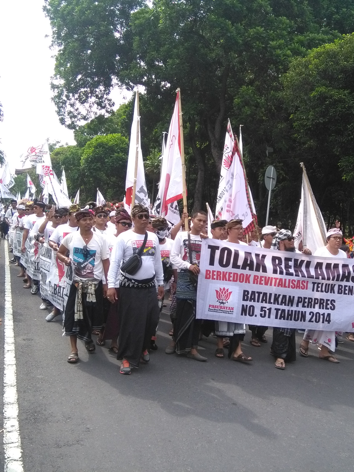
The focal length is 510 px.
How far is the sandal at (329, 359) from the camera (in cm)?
665.0
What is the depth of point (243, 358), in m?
6.225
